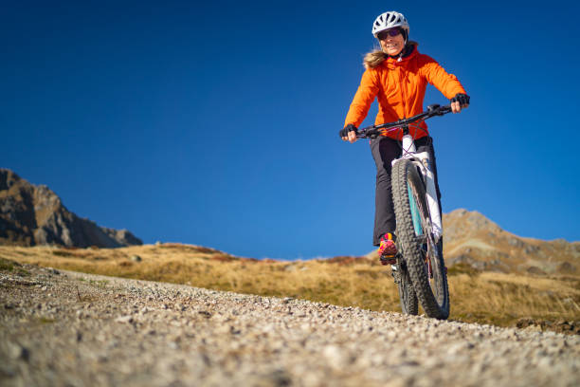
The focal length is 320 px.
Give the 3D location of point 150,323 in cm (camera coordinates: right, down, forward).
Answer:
(-112, 105, 257)

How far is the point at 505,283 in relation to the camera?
14.7m

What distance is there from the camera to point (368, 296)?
11734mm

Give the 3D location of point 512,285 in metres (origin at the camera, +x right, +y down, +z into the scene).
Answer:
(9.72, 4.00, 13.99)

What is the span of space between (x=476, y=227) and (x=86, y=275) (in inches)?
1335

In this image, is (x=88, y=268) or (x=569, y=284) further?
(x=88, y=268)

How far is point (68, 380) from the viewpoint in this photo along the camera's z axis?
1438 millimetres

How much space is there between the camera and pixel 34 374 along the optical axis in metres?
1.49

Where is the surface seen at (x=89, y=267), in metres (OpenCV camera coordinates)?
(-12.57, 4.61, 20.06)

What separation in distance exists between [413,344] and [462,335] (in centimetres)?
87

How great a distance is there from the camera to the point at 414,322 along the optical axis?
3.46 m

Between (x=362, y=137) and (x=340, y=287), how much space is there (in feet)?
32.4

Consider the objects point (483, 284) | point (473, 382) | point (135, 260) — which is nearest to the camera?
point (473, 382)

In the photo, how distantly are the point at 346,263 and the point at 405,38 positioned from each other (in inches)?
846

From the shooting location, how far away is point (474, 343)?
7.69 ft

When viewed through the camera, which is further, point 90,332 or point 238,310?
point 238,310

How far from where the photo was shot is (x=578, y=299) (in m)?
12.1

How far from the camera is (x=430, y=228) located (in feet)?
15.5

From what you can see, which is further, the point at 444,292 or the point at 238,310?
the point at 444,292

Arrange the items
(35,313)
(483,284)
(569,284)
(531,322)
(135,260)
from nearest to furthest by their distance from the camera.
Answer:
(35,313) → (531,322) → (483,284) → (569,284) → (135,260)

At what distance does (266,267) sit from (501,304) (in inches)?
589

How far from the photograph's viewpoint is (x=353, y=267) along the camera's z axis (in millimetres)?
19828

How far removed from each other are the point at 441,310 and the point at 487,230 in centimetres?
3260
